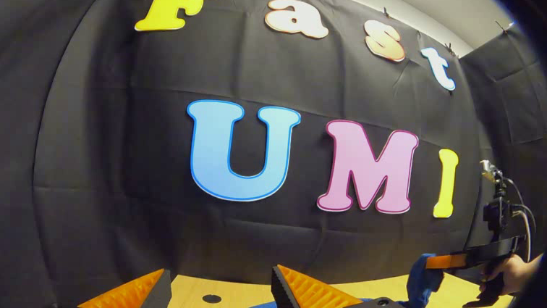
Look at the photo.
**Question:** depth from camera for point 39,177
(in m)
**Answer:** About 0.398 m.

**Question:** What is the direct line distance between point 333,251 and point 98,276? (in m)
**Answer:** About 0.816 m.

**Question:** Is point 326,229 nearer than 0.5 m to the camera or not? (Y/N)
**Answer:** N.

